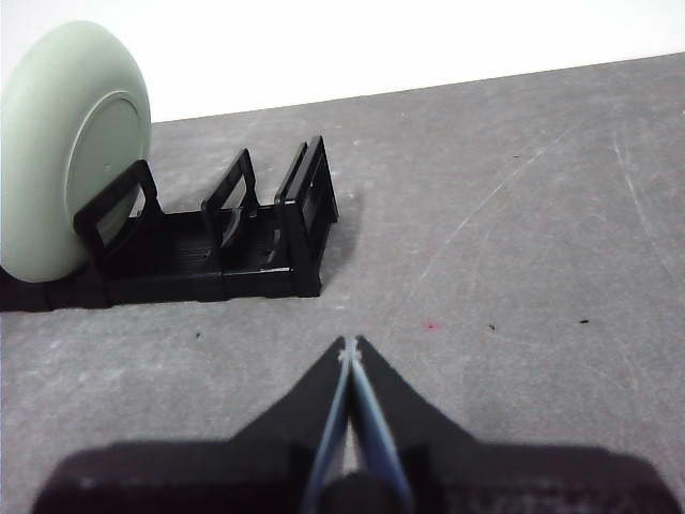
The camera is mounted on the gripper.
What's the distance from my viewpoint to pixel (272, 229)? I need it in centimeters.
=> 42.3
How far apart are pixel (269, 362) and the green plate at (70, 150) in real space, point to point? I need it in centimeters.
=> 18.8
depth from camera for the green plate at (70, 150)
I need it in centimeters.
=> 31.3
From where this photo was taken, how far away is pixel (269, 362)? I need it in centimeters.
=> 30.1
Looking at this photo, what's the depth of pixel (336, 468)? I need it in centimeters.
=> 10.7
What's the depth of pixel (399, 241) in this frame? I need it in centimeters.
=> 39.1
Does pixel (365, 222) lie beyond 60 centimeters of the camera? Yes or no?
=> No.
